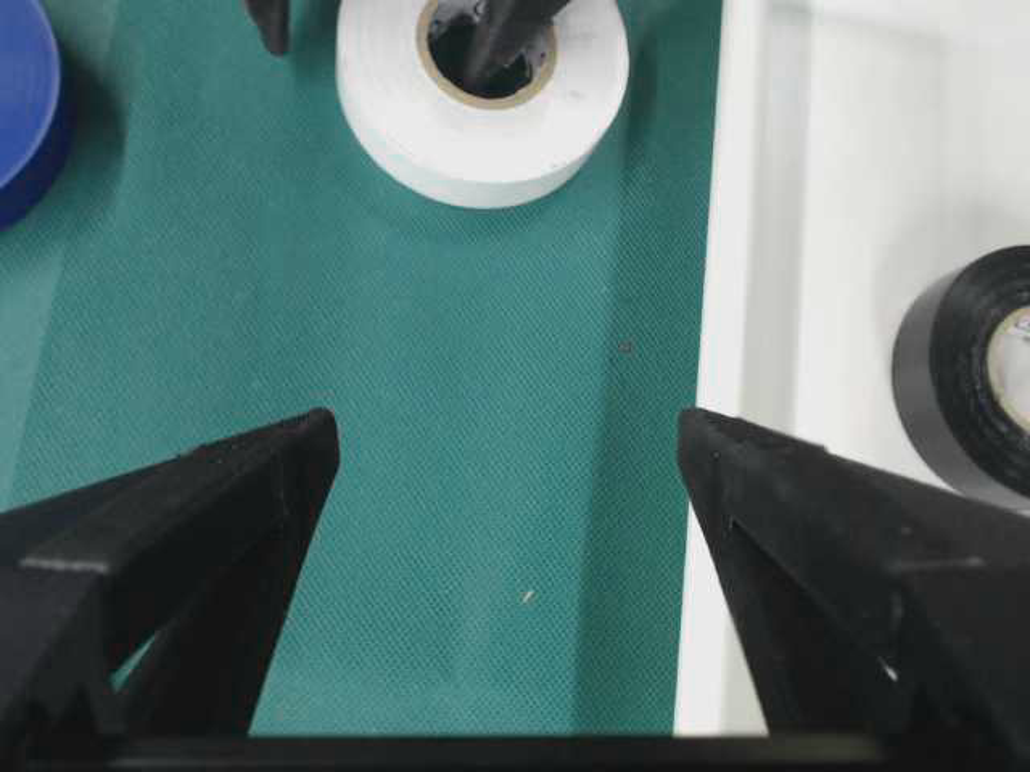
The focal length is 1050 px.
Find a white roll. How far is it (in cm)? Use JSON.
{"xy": [462, 148], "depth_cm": 26.1}
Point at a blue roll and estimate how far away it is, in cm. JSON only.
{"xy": [34, 100], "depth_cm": 25.0}
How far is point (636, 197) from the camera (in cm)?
28.8
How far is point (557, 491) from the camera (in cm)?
26.8
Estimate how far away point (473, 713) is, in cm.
25.4
